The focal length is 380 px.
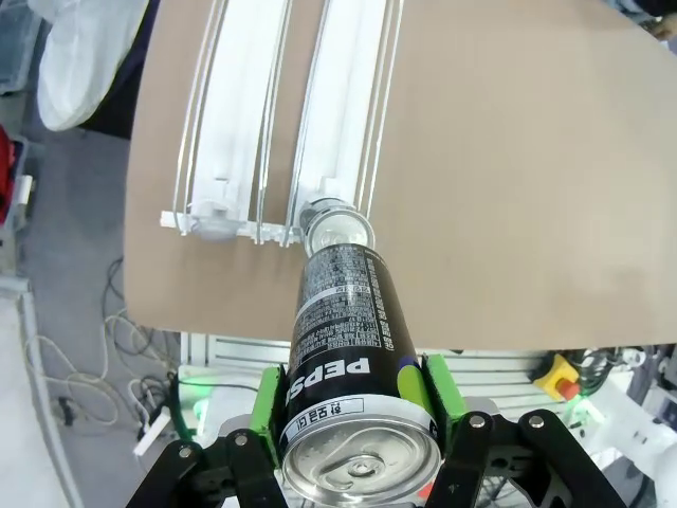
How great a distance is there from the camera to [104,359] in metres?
1.34

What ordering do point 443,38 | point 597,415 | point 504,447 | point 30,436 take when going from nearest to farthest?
point 504,447 < point 443,38 < point 597,415 < point 30,436

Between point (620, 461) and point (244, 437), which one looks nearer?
point (244, 437)

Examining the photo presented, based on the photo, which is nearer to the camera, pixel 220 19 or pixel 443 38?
pixel 220 19

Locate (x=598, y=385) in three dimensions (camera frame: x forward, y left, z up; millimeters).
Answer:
(725, -607, -293)

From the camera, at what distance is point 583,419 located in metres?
0.72

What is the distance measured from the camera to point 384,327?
140 millimetres

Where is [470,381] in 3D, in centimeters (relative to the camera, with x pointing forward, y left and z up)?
(69.4, -25.4, -23.5)

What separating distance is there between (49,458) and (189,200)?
186.5 centimetres

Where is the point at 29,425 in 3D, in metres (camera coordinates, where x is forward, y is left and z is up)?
(1.193, 1.389, -0.740)

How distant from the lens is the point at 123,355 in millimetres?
1346

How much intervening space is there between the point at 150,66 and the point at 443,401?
0.44m

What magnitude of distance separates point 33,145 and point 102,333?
0.81 metres

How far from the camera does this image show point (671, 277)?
22.24 inches

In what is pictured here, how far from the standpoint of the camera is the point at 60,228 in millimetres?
1200

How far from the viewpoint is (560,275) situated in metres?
0.51

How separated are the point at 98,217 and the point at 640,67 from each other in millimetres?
1614

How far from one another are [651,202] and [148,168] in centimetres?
77.7

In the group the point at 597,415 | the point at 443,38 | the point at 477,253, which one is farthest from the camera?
the point at 597,415

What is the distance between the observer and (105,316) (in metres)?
1.30

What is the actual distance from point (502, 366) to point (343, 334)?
677 millimetres

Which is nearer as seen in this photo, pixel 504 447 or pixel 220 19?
pixel 504 447

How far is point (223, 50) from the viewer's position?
14.59 inches
